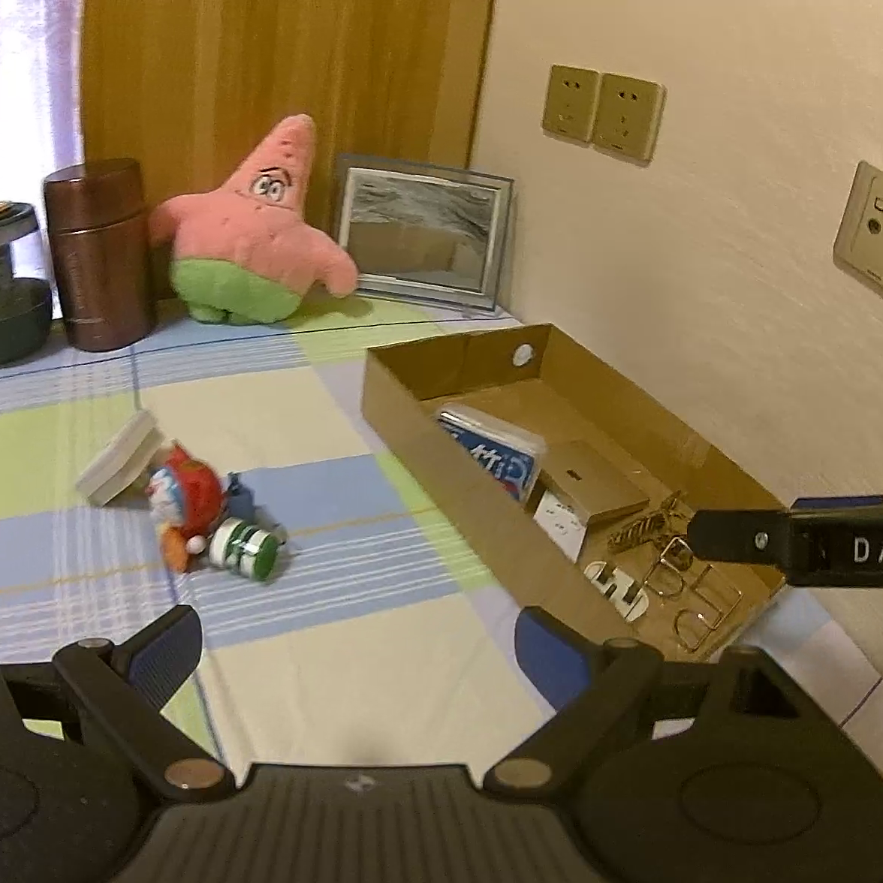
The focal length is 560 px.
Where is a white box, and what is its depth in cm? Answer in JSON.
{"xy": [122, 460], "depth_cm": 34.7}
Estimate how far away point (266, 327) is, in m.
0.595
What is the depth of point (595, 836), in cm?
4.7
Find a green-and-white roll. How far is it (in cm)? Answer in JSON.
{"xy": [248, 553], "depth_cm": 32.6}
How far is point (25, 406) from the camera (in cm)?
45.9
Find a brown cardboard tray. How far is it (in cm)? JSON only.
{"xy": [413, 421], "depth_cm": 40.0}
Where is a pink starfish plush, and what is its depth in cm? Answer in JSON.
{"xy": [255, 226], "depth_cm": 51.9}
